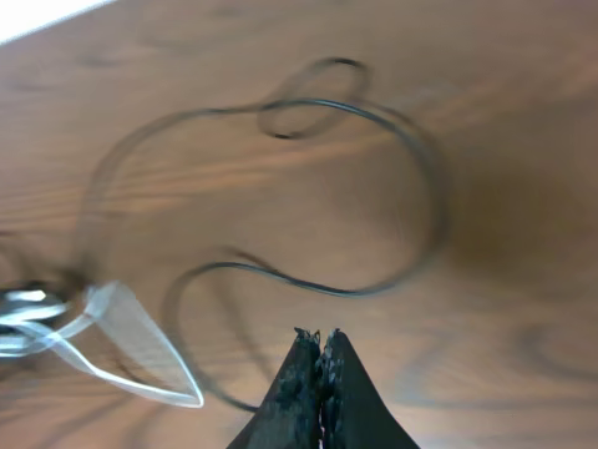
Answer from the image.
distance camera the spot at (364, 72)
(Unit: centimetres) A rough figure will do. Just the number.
40
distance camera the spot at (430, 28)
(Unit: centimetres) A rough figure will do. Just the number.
40
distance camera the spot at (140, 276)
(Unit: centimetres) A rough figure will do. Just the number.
40
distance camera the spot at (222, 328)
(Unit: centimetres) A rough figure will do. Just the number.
36
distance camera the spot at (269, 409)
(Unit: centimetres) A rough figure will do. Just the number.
7
